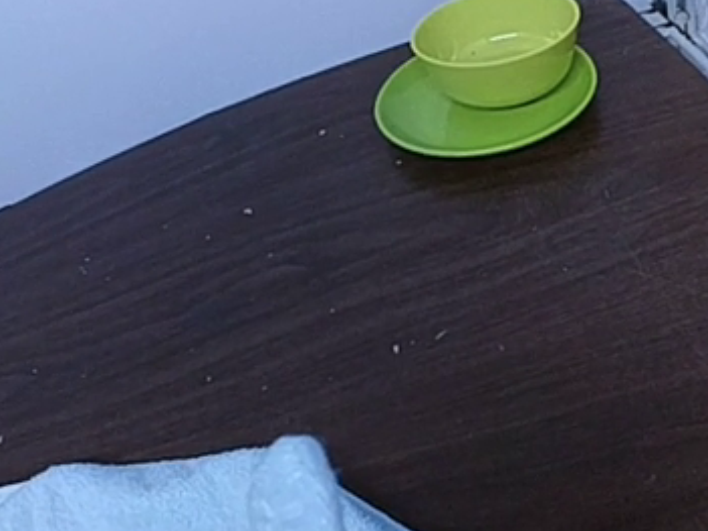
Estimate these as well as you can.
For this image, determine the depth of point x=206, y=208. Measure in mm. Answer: 481 mm
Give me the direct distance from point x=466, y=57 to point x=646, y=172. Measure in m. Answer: 0.166 m
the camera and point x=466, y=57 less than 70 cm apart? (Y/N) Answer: Y
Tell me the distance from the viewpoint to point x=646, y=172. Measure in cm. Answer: 36.8 cm
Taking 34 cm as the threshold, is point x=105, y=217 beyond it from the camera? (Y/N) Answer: Y
